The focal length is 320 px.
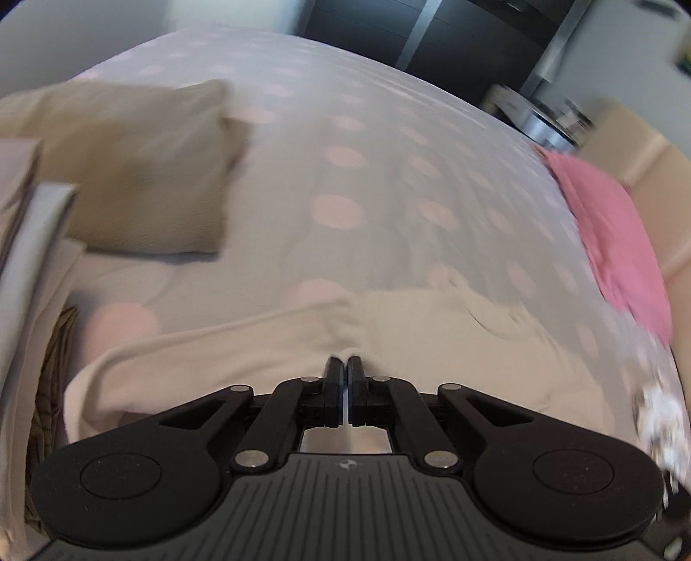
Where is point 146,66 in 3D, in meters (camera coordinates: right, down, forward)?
(-0.493, -0.541, 0.526)

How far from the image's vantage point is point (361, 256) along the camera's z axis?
37.8cm

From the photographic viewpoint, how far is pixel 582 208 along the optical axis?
2.775 ft

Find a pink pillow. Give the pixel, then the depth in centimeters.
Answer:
(613, 242), 69.7 centimeters

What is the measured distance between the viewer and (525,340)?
1.315 feet

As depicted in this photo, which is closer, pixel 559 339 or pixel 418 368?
pixel 418 368

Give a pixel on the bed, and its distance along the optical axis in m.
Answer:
(346, 143), 0.537 m

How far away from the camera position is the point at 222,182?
0.966 ft

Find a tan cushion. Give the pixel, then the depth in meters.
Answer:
(134,173), 0.248 meters

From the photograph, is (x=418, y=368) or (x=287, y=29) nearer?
(x=418, y=368)

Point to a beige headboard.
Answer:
(648, 173)

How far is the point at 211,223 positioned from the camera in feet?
0.902

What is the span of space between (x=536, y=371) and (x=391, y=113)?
2.197 ft

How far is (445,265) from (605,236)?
27.67 inches

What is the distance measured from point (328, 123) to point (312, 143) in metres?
0.106

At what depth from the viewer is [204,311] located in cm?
26.6

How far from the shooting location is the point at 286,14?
149.3 cm

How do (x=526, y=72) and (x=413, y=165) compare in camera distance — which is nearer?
(x=413, y=165)

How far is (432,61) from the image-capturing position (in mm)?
1755

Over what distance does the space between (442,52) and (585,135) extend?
1103mm

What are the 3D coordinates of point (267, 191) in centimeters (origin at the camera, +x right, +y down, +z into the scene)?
(-10.2, -12.3, 38.8)
